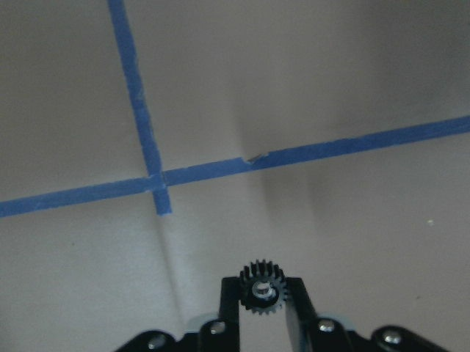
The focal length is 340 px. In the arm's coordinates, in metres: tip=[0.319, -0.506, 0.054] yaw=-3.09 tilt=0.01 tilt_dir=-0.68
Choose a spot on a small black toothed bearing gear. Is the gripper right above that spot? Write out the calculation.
Small black toothed bearing gear: at (262, 288)
Where the gripper would land: (261, 298)
Offset right in the image: about 0.001 m
Offset up in the image: about 0.010 m
Image right, in the arm's axes = (cos(yaw), sin(yaw)) = (cos(-3.09), sin(-3.09)) = (-0.999, -0.052)
Image up, in the arm's axes = (-sin(yaw), cos(yaw)) = (0.052, -0.999)
Move = offset right * image right + offset up * image up = 0.001 * (-0.999, -0.052) + 0.010 * (0.052, -0.999) = (0.000, -0.010) m
New position = tip + move = (0.319, -0.506) + (0.000, -0.010) = (0.319, -0.516) m
Distance to move = sqrt(0.000^2 + (-0.010)^2) = 0.010 m
Lined up (within 0.02 m)? 0.010 < 0.02, so yes
